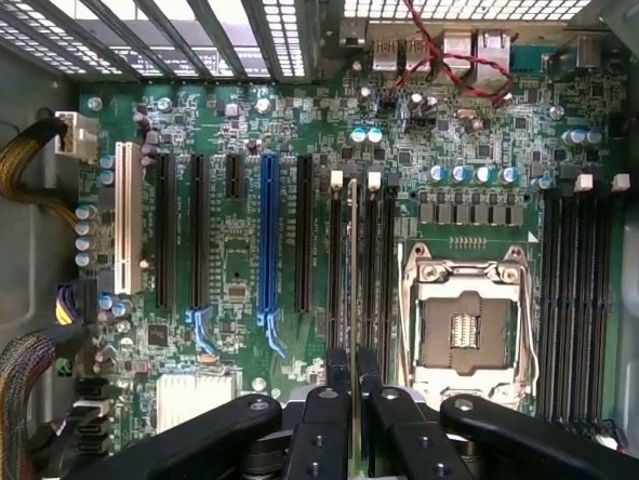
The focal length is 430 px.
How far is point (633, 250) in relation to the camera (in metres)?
0.244

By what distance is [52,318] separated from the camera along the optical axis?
23.6 centimetres

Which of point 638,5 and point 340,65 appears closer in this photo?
point 638,5

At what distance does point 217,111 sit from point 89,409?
0.617 ft

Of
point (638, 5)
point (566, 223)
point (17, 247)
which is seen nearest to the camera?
point (638, 5)

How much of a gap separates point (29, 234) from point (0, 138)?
0.050m

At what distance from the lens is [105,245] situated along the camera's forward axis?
25.1cm

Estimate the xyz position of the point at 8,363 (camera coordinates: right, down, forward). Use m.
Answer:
(-0.128, 0.051, 0.172)

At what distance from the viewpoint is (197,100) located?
0.249 meters

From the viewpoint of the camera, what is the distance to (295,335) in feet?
0.827

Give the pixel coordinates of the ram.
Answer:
(355,269)

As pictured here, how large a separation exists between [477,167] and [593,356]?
0.424 ft

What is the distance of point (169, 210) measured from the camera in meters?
0.244

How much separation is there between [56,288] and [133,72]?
126 millimetres

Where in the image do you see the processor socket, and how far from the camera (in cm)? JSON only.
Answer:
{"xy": [468, 327], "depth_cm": 24.8}

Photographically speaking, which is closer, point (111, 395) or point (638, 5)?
point (638, 5)

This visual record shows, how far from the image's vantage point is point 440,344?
248mm

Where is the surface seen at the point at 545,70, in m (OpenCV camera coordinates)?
(0.130, -0.097, 0.243)

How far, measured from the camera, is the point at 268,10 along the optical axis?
16.1cm
